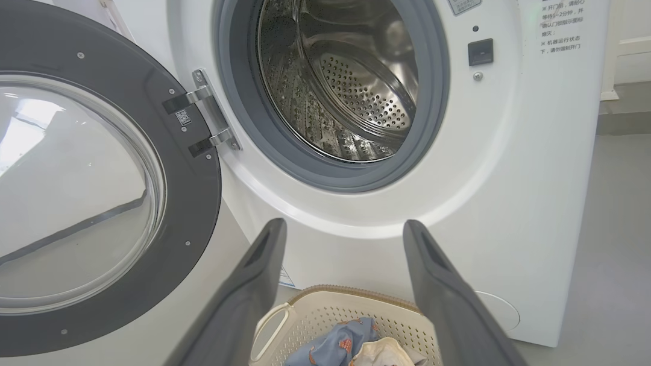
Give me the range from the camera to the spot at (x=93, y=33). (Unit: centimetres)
35.1 cm
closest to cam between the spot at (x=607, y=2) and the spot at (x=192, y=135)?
the spot at (x=607, y=2)
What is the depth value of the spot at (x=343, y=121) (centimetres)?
70.4 cm
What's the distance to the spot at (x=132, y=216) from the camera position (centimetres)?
41.3 cm
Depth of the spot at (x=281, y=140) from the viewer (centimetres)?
47.7 cm
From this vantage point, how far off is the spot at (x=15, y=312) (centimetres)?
36.4 cm
